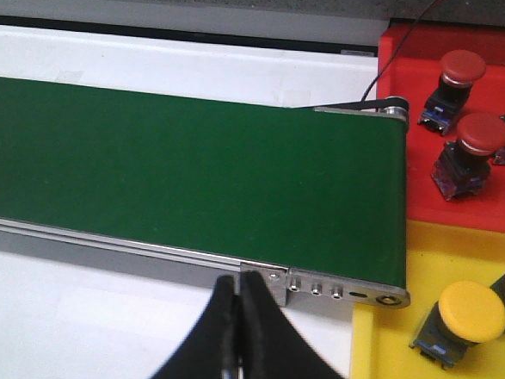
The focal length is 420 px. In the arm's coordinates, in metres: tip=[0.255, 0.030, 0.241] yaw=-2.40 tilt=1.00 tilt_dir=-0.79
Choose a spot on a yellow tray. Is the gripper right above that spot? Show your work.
Yellow tray: pixel (391, 371)
Going straight down, the gripper lands: below the picture
Gap right in the picture ≈ 0.093 m
Gap up in the picture ≈ 0.037 m
Picture right, in the arm's axes = (cos(yaw), sin(yaw)) = (cos(-2.40), sin(-2.40)) = (-0.737, -0.675)
Picture up, in the arm's axes = (-sin(yaw), cos(yaw)) = (0.675, -0.737)
Move = gap right * picture right + gap up * picture up = 0.093 * (-0.737, -0.675) + 0.037 * (0.675, -0.737) = (-0.044, -0.090) m
Target = tip + move = (0.255, 0.030) + (-0.044, -0.090) = (0.211, -0.060) m
Length of the move = sqrt((-0.044)^2 + (-0.090)^2) = 0.100 m
Lined up (within 0.02 m)? 0.100 >= 0.02, so no
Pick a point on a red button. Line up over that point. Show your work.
Red button: pixel (463, 65)
Going straight down, the gripper lands: below the picture
Gap right in the picture ≈ 0.187 m
Gap up in the picture ≈ 0.265 m
Picture right, in the arm's axes = (cos(yaw), sin(yaw)) = (cos(-2.40), sin(-2.40)) = (-0.737, -0.675)
Picture up, in the arm's axes = (-sin(yaw), cos(yaw)) = (0.675, -0.737)
Move = gap right * picture right + gap up * picture up = 0.187 * (-0.737, -0.675) + 0.265 * (0.675, -0.737) = (0.041, -0.322) m
Target = tip + move = (0.255, 0.030) + (0.041, -0.322) = (0.296, -0.292) m
Length of the move = sqrt(0.041^2 + (-0.322)^2) = 0.325 m
Lined up before moving (within 0.02 m)? 0.325 >= 0.02, so no
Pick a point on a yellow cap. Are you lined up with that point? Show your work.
Yellow cap: pixel (472, 311)
Going straight down, the gripper lands: below the picture
Gap right in the picture ≈ 0.128 m
Gap up in the picture ≈ 0.051 m
Picture right, in the arm's axes = (cos(yaw), sin(yaw)) = (cos(-2.40), sin(-2.40)) = (-0.737, -0.675)
Picture up, in the arm's axes = (-sin(yaw), cos(yaw)) = (0.675, -0.737)
Move = gap right * picture right + gap up * picture up = 0.128 * (-0.737, -0.675) + 0.051 * (0.675, -0.737) = (-0.060, -0.124) m
Target = tip + move = (0.255, 0.030) + (-0.060, -0.124) = (0.195, -0.094) m
Length of the move = sqrt((-0.060)^2 + (-0.124)^2) = 0.138 m
Lined up (within 0.02 m)? 0.138 >= 0.02, so no
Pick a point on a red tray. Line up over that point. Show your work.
Red tray: pixel (411, 78)
Going straight down, the gripper lands: below the picture
Gap right in the picture ≈ 0.180 m
Gap up in the picture ≈ 0.342 m
Picture right, in the arm's axes = (cos(yaw), sin(yaw)) = (cos(-2.40), sin(-2.40)) = (-0.737, -0.675)
Picture up, in the arm's axes = (-sin(yaw), cos(yaw)) = (0.675, -0.737)
Move = gap right * picture right + gap up * picture up = 0.180 * (-0.737, -0.675) + 0.342 * (0.675, -0.737) = (0.098, -0.374) m
Target = tip + move = (0.255, 0.030) + (0.098, -0.374) = (0.353, -0.344) m
Length of the move = sqrt(0.098^2 + (-0.374)^2) = 0.387 m
Lined up before moving (within 0.02 m)? 0.387 >= 0.02, so no
